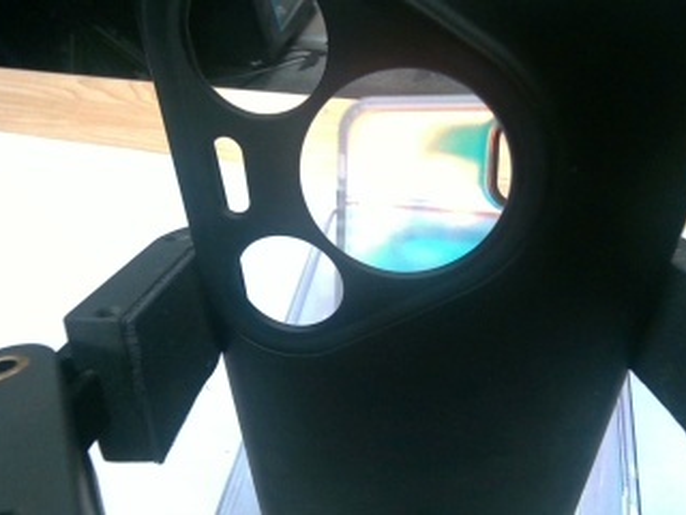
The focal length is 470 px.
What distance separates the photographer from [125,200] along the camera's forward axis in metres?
0.31

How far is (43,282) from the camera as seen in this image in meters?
0.28

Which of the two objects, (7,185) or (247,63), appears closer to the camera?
(7,185)

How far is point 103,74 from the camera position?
142.7 centimetres

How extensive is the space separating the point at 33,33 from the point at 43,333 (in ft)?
4.64

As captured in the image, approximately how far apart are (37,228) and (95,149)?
73 mm

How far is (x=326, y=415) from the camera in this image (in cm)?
8.8

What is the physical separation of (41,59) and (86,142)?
1.25 meters

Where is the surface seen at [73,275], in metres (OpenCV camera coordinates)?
(-0.156, 0.011, 0.283)

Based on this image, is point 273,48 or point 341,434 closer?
point 341,434

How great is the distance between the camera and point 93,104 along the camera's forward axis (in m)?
0.43

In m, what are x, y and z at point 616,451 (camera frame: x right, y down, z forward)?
(0.102, 0.072, 0.165)

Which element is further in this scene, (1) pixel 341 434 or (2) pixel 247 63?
(2) pixel 247 63

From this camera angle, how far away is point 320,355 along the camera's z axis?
0.273 ft

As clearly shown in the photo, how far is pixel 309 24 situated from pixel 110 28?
2.331 feet

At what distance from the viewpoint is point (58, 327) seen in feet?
0.86

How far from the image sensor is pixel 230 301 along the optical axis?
3.30 inches

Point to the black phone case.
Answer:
(440,355)
